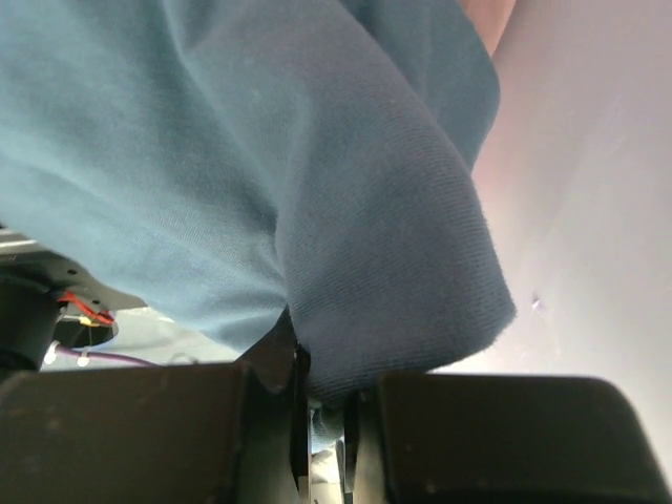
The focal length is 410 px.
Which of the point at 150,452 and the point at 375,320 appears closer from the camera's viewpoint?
the point at 150,452

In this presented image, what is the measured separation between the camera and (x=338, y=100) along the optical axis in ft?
0.314

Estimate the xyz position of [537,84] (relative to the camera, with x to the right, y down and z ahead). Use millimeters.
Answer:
(79, -67, 162)

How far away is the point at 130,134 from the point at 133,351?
1.086 ft

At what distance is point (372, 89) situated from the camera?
96 millimetres

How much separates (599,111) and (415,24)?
0.217 feet

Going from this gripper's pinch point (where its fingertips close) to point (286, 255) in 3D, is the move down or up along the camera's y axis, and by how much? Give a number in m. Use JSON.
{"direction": "up", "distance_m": 0.017}

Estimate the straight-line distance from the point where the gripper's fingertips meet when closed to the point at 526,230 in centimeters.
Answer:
9.8

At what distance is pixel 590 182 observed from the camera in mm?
140

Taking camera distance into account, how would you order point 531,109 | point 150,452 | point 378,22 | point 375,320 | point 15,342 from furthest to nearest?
point 15,342 → point 531,109 → point 378,22 → point 375,320 → point 150,452

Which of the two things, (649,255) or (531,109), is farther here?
(531,109)

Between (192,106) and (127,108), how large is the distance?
2.5 cm

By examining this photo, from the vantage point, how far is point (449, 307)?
7.9cm

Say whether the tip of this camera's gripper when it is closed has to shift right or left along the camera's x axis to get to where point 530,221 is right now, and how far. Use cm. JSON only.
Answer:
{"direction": "right", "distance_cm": 8.7}

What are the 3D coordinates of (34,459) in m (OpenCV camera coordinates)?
(-0.022, 0.015, 0.030)

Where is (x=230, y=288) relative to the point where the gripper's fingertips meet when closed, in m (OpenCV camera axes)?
(-0.042, -0.003, 0.021)

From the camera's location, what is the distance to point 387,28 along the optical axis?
128 mm

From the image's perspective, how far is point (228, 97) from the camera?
11.8cm

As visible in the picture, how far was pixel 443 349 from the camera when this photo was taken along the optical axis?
7.7cm

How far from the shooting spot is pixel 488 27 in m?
0.158

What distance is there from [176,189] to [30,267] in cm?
22.0

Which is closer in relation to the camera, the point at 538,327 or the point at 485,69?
the point at 485,69

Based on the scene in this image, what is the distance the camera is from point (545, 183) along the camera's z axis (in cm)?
16.5

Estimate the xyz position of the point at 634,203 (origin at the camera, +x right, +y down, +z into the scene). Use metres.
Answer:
(0.090, -0.015, 0.123)

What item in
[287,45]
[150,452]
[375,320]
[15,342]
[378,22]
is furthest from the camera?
[15,342]

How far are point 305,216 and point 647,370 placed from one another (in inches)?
4.59

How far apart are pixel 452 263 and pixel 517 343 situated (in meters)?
0.144
